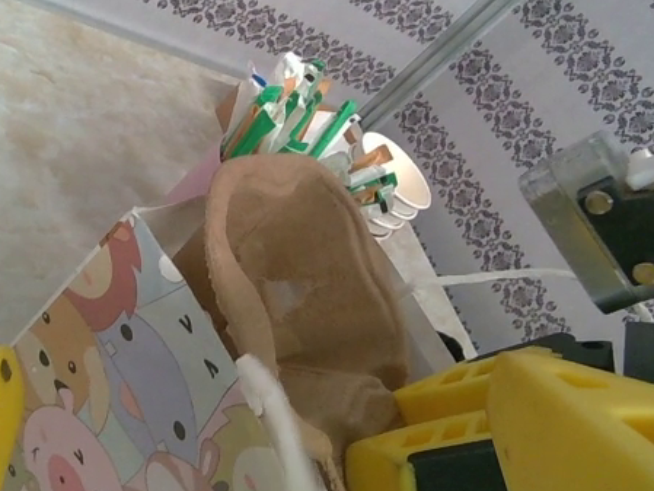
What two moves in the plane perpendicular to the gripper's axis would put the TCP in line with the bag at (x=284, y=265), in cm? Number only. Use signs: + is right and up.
+1.2, -7.0
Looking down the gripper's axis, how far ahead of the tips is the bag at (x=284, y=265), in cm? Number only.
12.9
